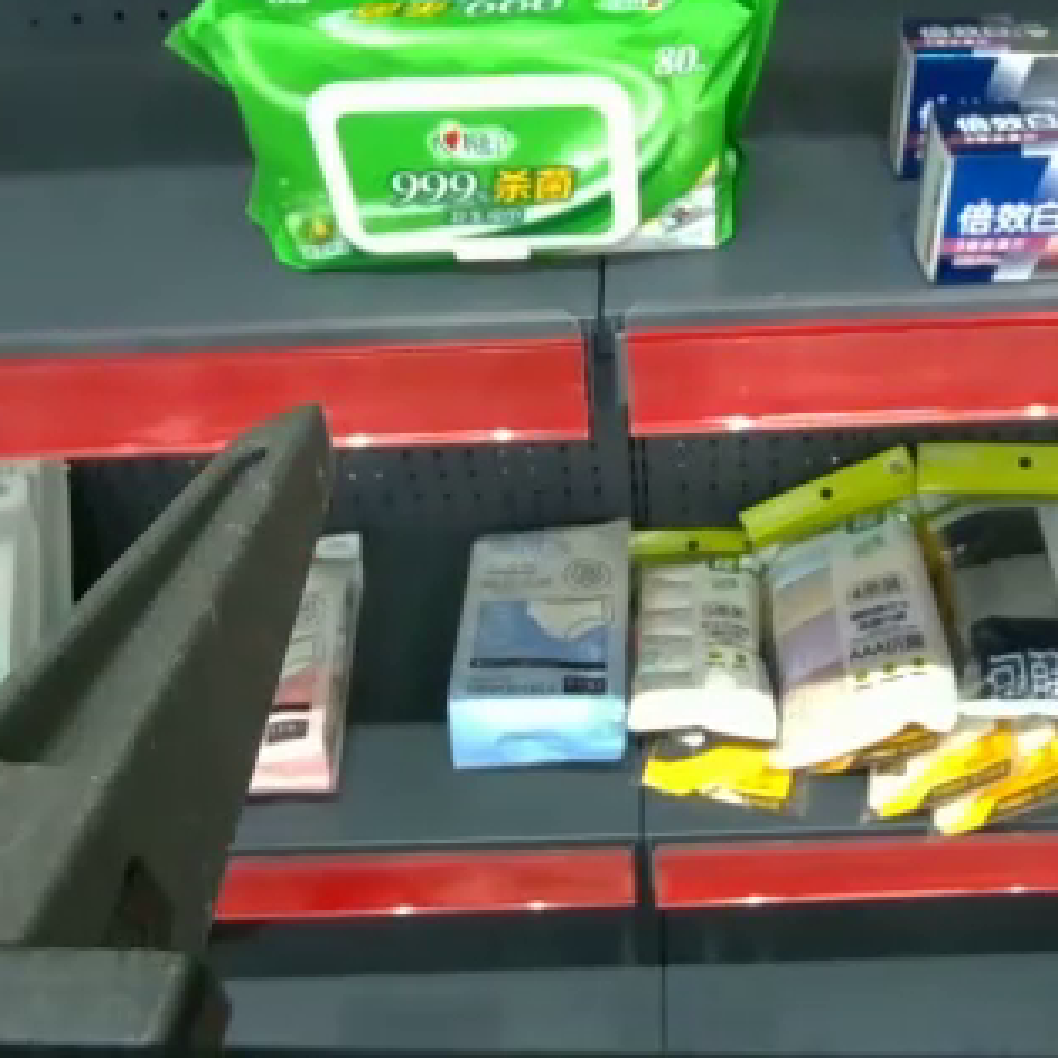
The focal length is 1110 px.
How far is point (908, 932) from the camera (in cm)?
100.5
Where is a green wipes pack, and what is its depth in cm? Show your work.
Pixel: (492, 105)
Edges: (245, 124), (751, 90)
Size in pixels = √((751 − 245)² + (124 − 90)²) = 507 px
True size ≈ 18.5 cm
Depth = focal length × true size / size in pixels = 1110 × 18.5 / 507 = 40.5 cm
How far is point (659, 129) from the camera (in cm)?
40.2
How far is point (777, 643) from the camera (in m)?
0.803
